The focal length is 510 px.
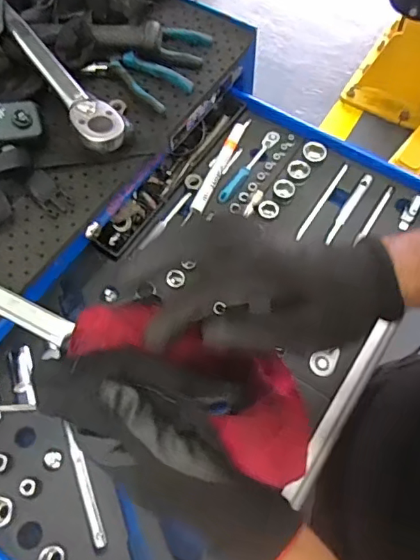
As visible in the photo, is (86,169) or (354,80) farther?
(354,80)

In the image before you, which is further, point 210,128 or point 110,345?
point 210,128

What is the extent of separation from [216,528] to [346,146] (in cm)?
48.9

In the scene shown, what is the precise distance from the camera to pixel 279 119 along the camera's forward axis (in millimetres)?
677

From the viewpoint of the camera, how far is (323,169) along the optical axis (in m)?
0.64

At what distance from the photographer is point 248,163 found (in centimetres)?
65.5

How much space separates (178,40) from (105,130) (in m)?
0.21

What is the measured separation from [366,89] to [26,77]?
1.53 metres

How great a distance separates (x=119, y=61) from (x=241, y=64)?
15.8cm

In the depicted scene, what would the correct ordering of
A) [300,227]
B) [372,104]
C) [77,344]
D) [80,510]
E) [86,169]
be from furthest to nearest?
[372,104] > [300,227] > [86,169] > [80,510] > [77,344]

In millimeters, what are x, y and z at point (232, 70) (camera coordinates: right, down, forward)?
(30, -268, 634)

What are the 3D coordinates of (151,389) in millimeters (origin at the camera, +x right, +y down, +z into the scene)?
(-37, 69, 331)

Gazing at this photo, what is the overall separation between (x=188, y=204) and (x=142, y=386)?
34.4 centimetres

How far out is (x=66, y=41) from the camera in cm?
58.2

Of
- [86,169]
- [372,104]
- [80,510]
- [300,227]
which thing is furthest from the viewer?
[372,104]

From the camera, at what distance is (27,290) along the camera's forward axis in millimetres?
498

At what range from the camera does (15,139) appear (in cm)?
53.6

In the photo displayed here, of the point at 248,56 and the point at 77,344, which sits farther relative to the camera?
the point at 248,56

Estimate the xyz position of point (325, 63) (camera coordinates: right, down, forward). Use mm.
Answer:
(417, -781, 1786)

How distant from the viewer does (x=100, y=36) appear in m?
0.59

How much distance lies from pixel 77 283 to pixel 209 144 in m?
0.25

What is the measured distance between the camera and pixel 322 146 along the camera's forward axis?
0.64 metres

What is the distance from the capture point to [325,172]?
25.00 inches
